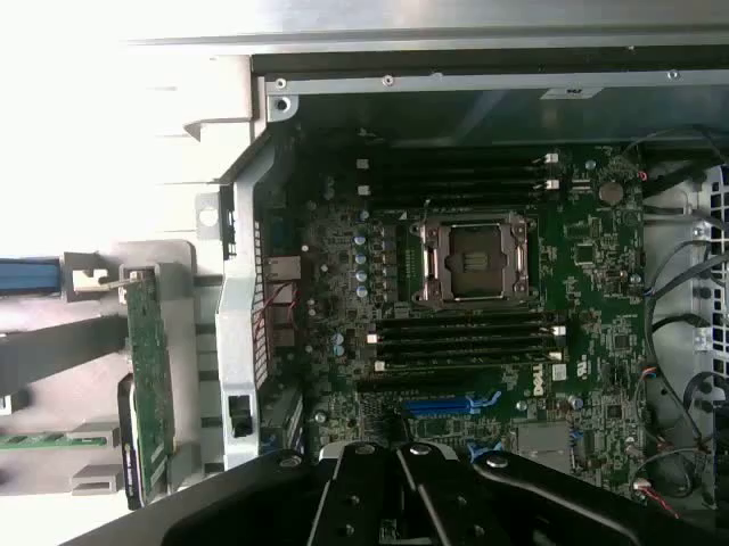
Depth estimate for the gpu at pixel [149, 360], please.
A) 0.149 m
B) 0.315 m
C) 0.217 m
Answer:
B
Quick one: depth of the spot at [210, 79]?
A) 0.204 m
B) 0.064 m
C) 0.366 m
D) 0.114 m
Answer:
A
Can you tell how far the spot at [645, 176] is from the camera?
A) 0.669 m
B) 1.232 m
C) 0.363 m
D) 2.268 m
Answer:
C
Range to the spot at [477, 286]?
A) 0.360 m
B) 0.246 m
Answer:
A
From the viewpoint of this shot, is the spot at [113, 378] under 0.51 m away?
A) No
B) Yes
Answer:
B
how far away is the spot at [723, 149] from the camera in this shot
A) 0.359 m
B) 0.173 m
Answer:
A
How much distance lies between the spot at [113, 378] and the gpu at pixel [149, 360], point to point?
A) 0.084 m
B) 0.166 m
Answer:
A
